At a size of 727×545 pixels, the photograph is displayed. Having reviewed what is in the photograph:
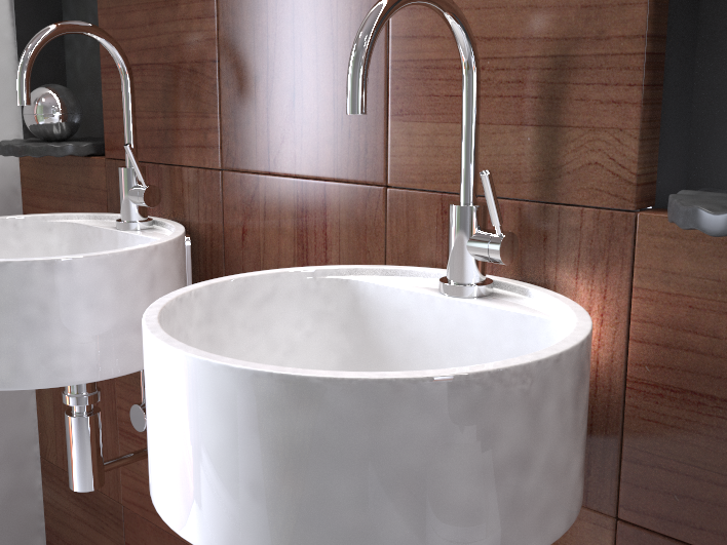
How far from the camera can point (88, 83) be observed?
68.1 inches

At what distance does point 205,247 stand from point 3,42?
67 cm

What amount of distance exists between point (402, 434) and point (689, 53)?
521 mm

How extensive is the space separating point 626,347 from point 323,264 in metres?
0.42

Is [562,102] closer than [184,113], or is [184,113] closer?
[562,102]

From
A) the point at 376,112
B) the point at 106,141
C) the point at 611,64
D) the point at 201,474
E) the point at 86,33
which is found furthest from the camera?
the point at 106,141

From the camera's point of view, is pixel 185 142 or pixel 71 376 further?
pixel 185 142

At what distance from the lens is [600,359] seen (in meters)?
0.94

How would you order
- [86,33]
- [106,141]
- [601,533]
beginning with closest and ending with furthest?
[601,533], [86,33], [106,141]

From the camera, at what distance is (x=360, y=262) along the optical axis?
3.76ft

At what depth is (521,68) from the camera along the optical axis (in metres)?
0.95

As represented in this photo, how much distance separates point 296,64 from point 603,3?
43cm

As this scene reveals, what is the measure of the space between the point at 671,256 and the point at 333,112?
460mm

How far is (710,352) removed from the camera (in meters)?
0.86

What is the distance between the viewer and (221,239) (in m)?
1.33

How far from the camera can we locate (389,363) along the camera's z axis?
1.03 meters

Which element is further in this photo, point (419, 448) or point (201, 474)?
point (201, 474)

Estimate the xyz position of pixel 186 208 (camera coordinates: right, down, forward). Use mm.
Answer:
(-271, -98, 1380)

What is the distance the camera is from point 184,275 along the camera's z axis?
4.26 ft

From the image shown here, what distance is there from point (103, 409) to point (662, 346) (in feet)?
3.57

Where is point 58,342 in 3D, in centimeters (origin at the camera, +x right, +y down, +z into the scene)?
(-38, 9, 112)

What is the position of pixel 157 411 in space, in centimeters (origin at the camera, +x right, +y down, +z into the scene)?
(-18, 12, 77)

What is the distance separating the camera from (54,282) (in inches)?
43.5
